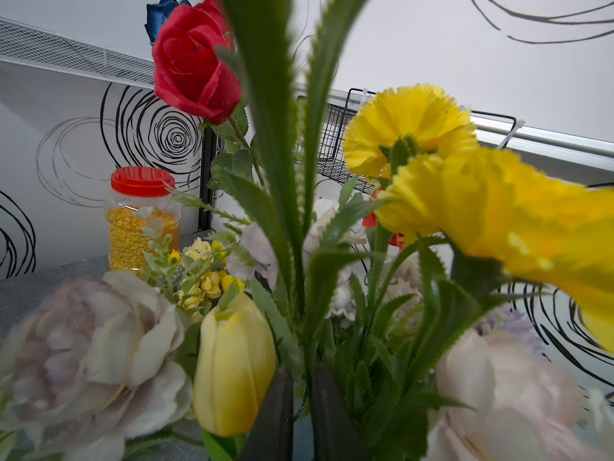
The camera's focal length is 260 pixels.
Question: Say the depth of the yellow tulip at pixel (233, 359). (Unit: mm)
Answer: 89 mm

Question: Camera-to-point (27, 22) range in mm?
Answer: 419 mm

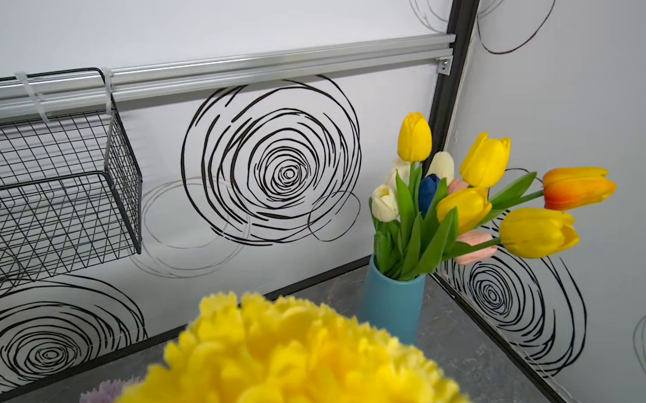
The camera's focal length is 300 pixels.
Question: Say the depth of point (275, 138). (Unit: mm)
Answer: 496 mm

Question: Camera-to-point (549, 329) range in mm?
Answer: 505 mm

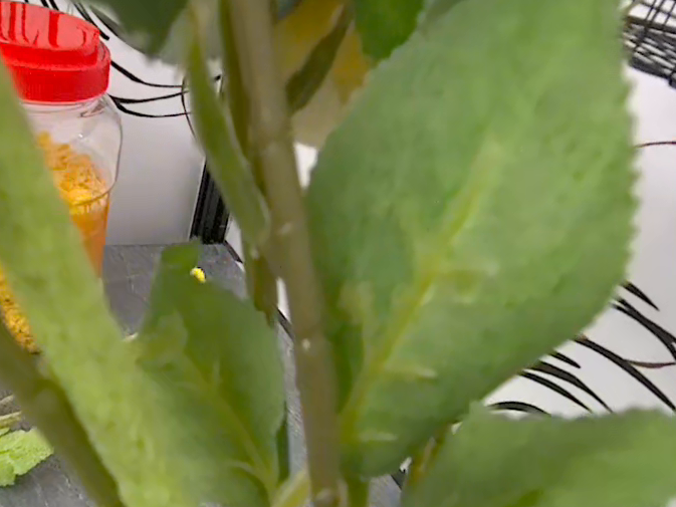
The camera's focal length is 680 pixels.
Question: Say the depth of point (590, 12). (Unit: mm)
Answer: 68 mm

Question: Camera-to-point (92, 409) range in mm?
Answer: 63 mm

